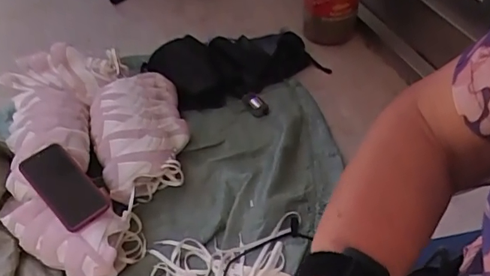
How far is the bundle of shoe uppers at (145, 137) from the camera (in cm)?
107.0
